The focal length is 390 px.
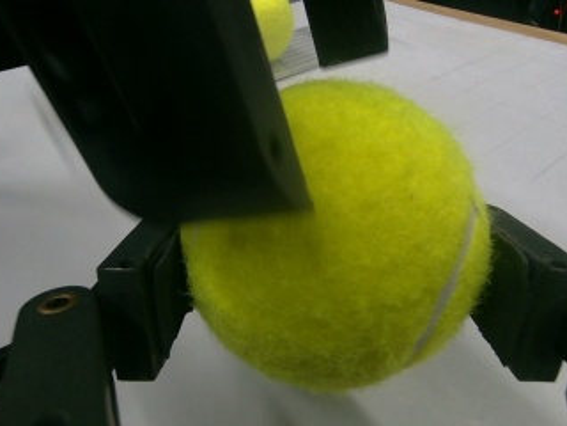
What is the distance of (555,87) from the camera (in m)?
0.29

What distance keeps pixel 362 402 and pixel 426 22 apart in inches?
16.54

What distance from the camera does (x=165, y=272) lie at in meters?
0.07

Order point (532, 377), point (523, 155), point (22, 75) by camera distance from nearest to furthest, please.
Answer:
point (532, 377) < point (523, 155) < point (22, 75)

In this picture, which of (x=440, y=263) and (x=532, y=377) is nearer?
(x=440, y=263)

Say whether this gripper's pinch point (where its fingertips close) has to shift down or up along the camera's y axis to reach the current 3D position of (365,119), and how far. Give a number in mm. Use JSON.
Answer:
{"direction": "up", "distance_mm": 22}

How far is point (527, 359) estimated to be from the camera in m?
0.07

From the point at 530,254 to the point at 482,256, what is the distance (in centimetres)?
1.4

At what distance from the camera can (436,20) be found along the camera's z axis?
0.42 m

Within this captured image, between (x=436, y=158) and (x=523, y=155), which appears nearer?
(x=436, y=158)

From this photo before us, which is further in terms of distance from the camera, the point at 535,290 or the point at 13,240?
the point at 13,240

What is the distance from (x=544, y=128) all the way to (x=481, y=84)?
0.236 feet

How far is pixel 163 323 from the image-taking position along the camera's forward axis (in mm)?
74

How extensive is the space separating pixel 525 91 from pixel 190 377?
306 mm

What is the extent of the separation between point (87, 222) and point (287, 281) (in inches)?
7.05

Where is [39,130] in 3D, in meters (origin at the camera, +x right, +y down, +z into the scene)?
(-0.171, -0.058, 0.271)

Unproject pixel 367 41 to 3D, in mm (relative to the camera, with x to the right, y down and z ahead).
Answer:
(27, -55, 124)

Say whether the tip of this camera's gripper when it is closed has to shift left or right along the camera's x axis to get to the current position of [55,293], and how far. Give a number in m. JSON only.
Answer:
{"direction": "left", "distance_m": 0.051}

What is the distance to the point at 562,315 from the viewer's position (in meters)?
0.07

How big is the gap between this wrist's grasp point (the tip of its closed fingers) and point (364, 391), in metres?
0.06

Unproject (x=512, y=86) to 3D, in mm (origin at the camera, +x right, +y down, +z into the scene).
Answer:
(180, -99, 296)

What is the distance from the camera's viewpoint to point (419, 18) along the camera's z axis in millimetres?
430

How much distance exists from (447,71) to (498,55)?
6.5cm

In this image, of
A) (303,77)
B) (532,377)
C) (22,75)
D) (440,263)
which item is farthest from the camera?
(22,75)

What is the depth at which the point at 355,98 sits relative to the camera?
5.6 centimetres

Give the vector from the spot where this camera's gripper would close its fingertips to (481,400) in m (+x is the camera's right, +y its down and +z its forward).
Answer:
(0.055, 0.054, 0.014)

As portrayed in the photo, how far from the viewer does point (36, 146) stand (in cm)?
25.6
